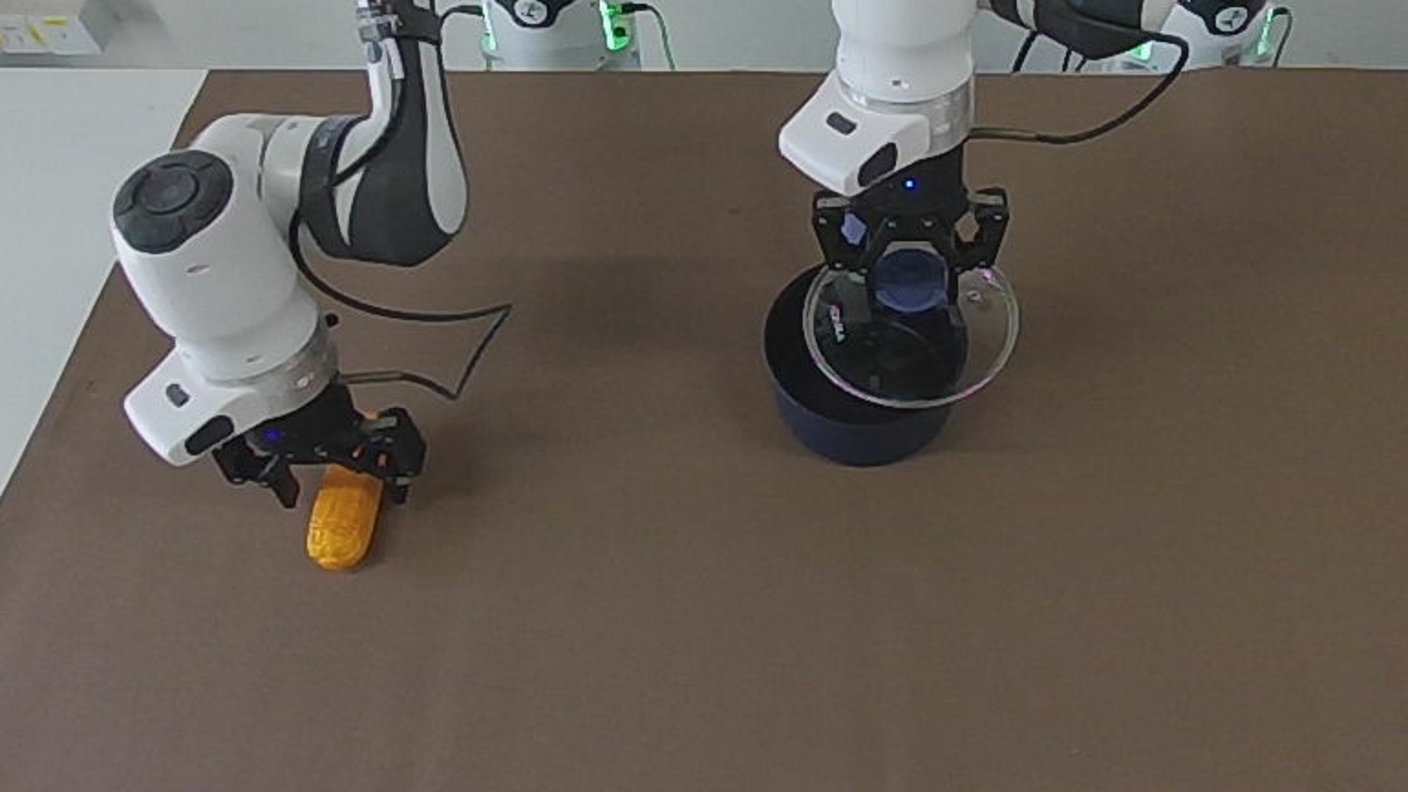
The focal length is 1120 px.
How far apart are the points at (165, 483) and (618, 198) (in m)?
0.47
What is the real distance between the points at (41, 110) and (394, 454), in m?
0.70
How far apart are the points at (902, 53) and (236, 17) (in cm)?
173.4
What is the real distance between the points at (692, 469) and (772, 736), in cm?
23.3
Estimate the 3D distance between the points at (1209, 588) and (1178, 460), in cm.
11.4
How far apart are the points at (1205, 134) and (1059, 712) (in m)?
0.63
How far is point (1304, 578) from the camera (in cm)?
90.8
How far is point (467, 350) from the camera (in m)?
1.02
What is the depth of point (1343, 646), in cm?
87.6
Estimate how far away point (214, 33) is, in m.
2.00
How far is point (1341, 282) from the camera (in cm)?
107.7
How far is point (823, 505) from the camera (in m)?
0.94
